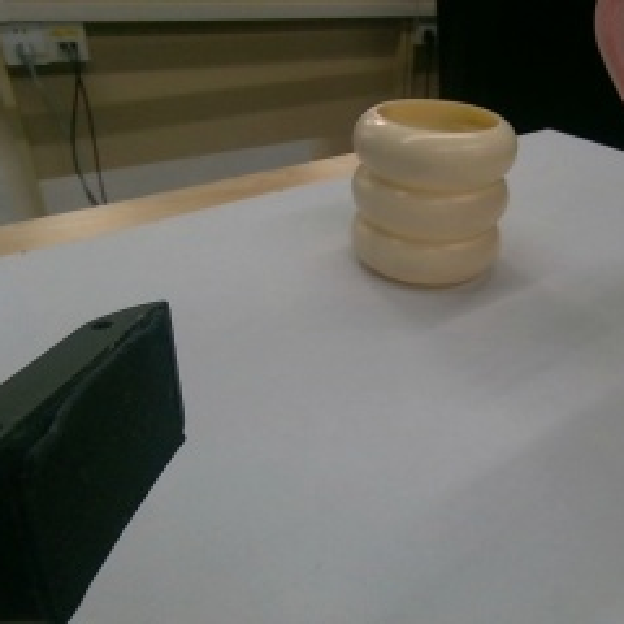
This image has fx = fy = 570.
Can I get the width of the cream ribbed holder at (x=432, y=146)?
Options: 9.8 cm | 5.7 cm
9.8 cm

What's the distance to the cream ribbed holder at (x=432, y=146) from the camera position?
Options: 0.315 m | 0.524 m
0.315 m

